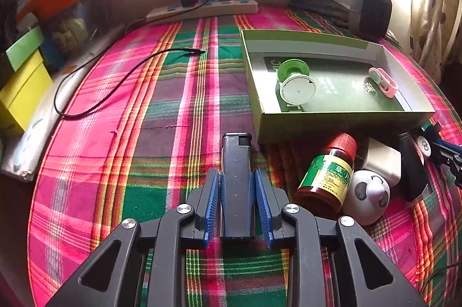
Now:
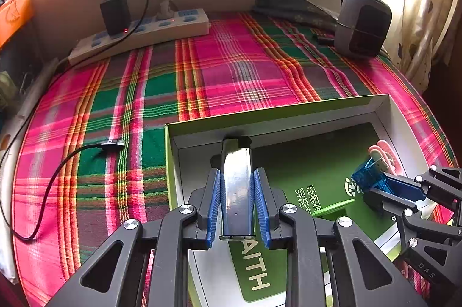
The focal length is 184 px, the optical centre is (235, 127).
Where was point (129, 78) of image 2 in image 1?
[203, 28]
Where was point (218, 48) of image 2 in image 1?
[265, 20]
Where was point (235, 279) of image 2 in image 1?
[280, 111]
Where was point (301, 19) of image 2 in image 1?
[325, 11]
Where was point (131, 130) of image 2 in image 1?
[209, 46]
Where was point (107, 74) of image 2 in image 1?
[183, 27]
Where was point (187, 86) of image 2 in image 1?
hidden
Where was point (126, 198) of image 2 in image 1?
[205, 71]
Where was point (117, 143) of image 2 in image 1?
[200, 50]
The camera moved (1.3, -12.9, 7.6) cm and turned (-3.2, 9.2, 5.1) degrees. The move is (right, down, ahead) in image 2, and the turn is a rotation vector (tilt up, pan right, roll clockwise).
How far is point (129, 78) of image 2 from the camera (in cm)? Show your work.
Same point in image 1: (203, 28)
Lens distortion: too large to triangulate
Estimated depth ~ 20.2 cm
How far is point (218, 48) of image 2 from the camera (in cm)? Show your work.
Same point in image 1: (265, 20)
Lens distortion: too large to triangulate
Estimated depth ~ 24.5 cm
